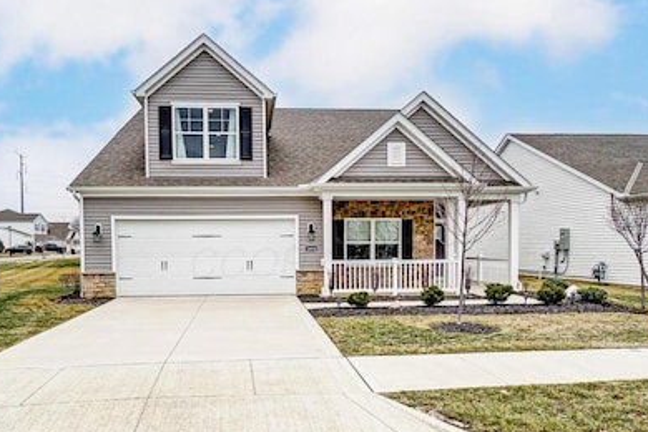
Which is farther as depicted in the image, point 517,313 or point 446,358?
point 517,313

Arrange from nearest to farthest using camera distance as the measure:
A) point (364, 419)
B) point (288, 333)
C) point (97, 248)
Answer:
point (364, 419) < point (288, 333) < point (97, 248)

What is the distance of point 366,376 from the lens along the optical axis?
6292mm

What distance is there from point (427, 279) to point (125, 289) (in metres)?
8.79

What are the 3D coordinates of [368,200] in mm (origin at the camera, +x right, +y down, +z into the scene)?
(1306, -437, 15720)

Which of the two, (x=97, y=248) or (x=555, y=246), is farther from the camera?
(x=555, y=246)

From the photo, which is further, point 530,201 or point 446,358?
point 530,201

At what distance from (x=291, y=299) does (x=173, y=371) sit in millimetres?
7522

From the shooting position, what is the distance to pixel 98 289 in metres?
14.3

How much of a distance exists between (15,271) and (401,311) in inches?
954

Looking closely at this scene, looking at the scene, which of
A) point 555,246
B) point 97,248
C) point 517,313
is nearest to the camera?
point 517,313

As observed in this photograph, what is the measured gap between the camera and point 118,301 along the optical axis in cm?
1350

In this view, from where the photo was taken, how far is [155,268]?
14.5 m

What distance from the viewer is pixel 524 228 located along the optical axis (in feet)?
77.4

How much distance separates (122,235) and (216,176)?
3200 millimetres

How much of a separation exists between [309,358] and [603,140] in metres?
21.6

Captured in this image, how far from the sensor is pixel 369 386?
232 inches

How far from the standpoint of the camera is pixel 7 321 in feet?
34.5

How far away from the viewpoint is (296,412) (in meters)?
5.01

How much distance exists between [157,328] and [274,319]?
2.40 meters

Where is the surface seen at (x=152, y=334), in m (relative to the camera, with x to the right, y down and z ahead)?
(-3.11, 2.15, 8.92)

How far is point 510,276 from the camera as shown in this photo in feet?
50.3

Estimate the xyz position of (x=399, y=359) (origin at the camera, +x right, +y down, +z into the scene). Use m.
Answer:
(1.06, 2.04, 7.12)
